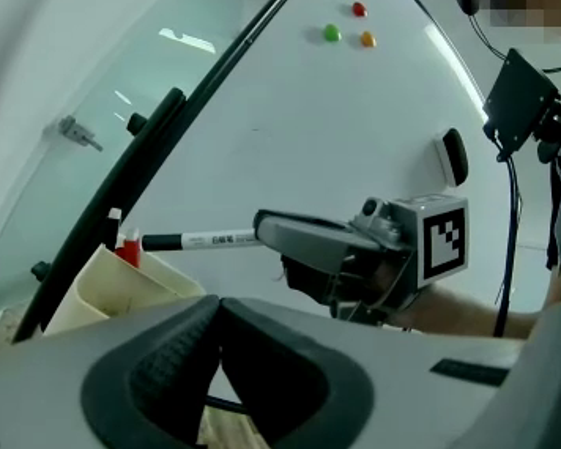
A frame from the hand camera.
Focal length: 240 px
[request] Where along the depth axis is the holder at 104,287, counting from the camera, in mm? A rough figure will do.
[reply] around 173 mm
[request] how far away is the marker at 205,238 from the camera in this shot
Use mm. A rough figure will do.
[reply] around 196 mm
[request] how much further back is pixel 8,111 compared to pixel 308,342
Use mm. A rough figure will do.
[reply] around 220 mm
[request] Where along the depth axis is pixel 40,11, counting from the camera, in mm? A rough figure will do.
[reply] around 198 mm
